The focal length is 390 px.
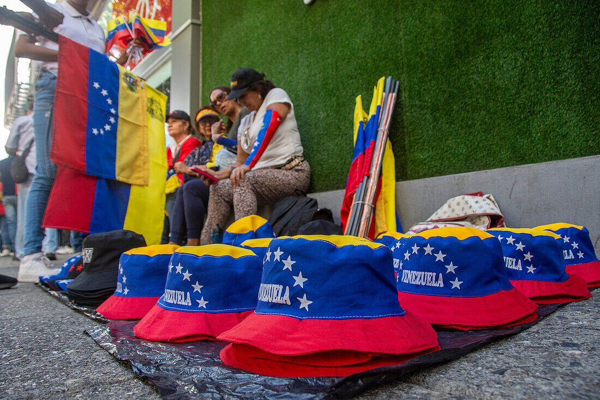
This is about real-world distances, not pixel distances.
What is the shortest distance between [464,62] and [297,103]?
4.70ft

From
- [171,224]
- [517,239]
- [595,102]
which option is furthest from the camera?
[171,224]

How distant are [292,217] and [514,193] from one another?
1157mm

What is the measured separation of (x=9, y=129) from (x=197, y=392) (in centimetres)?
473

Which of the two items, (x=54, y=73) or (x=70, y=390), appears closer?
(x=70, y=390)

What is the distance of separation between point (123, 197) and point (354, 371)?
2.20 metres

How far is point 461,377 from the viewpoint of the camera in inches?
24.4

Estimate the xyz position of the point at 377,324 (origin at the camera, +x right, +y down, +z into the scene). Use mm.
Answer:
(132, 212, 663)

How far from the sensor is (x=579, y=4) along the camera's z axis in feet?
5.52

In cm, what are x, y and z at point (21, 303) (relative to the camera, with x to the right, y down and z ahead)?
(-110, 41, 154)

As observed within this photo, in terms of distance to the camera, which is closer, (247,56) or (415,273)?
(415,273)

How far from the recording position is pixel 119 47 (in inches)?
140

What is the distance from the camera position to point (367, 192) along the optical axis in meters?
2.17

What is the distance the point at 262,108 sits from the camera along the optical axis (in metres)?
2.63

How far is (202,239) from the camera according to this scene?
2.68 metres

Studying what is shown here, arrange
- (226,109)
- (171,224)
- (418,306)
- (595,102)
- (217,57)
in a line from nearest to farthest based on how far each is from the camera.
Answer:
(418,306) → (595,102) → (171,224) → (226,109) → (217,57)

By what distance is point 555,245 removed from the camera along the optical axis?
1.15 m

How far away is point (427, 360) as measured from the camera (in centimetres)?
64

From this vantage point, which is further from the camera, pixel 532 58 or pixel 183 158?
pixel 183 158

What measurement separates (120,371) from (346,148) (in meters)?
2.16

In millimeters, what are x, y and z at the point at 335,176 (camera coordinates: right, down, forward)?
(250, -164, 2727)

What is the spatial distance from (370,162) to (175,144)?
239 cm

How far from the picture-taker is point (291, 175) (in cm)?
254
